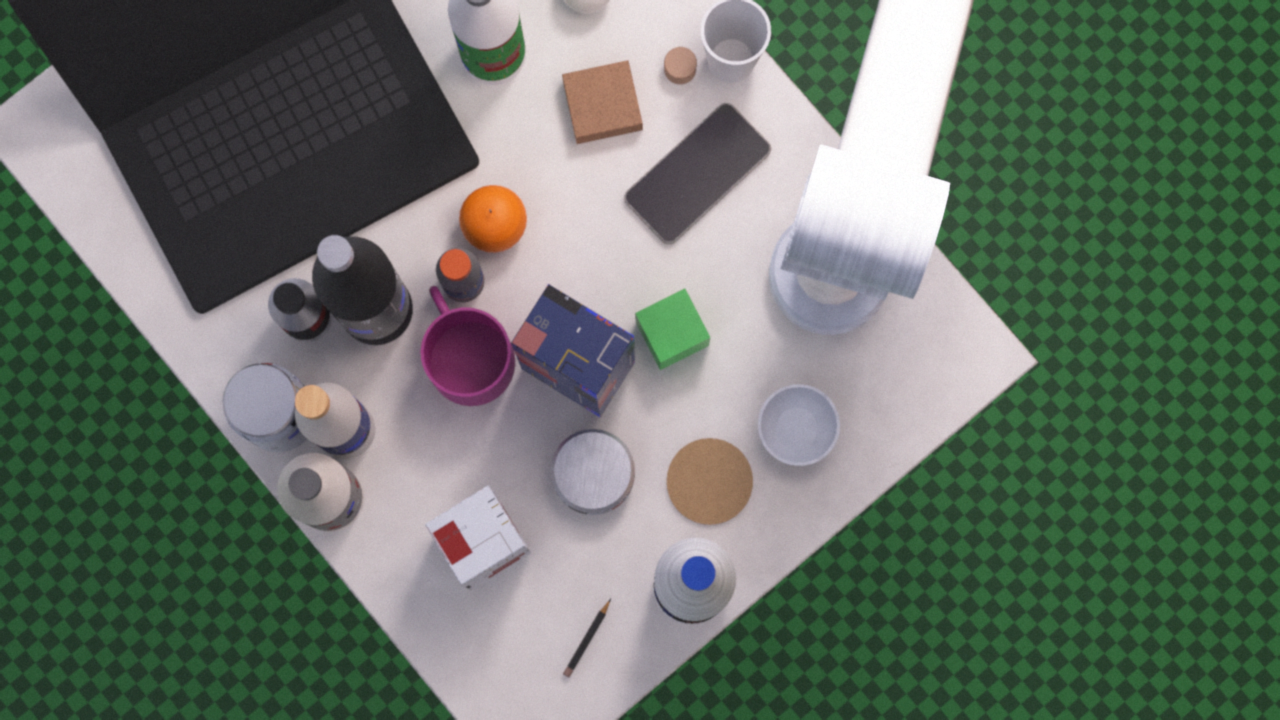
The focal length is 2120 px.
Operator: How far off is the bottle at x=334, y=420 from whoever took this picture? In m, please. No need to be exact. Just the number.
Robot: 2.0
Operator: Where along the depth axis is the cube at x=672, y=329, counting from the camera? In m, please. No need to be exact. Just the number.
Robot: 2.1
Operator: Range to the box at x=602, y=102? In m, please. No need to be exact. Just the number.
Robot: 2.2
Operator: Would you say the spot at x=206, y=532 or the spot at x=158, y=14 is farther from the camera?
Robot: spot at x=206, y=532
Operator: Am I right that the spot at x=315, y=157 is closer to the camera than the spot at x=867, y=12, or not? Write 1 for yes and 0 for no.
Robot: 1
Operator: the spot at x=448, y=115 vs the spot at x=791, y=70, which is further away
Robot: spot at x=791, y=70
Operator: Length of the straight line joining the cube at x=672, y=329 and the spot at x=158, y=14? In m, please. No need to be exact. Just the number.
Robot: 0.6
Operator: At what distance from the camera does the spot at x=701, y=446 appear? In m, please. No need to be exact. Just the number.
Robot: 2.2
